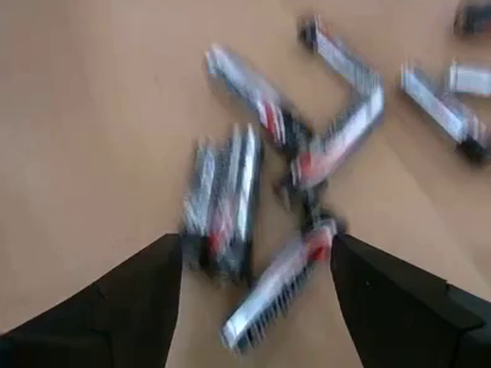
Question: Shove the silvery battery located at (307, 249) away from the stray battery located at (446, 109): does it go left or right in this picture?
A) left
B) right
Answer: A

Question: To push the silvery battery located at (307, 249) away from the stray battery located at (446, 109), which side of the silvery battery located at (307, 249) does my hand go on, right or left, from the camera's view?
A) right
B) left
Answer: A

